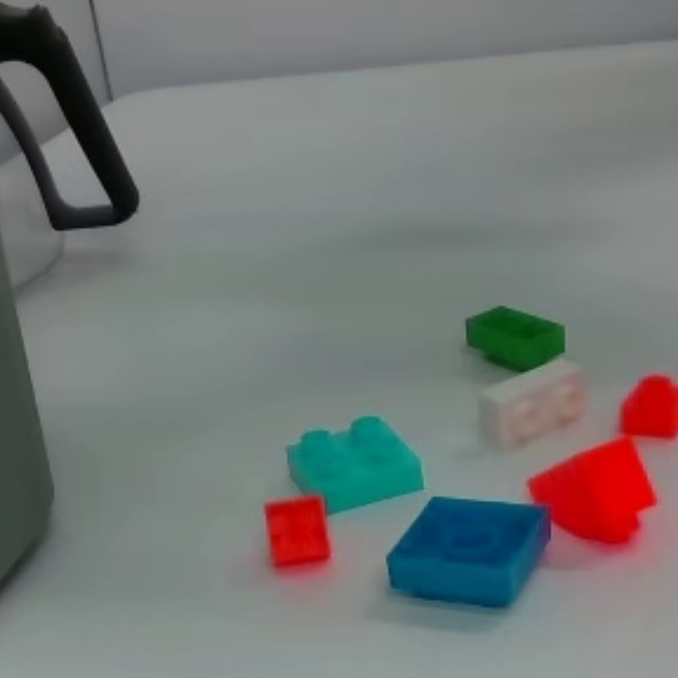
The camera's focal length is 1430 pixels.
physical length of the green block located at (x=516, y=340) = 3 cm.
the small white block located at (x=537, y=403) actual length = 3 cm.
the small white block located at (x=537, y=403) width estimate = 2 cm.
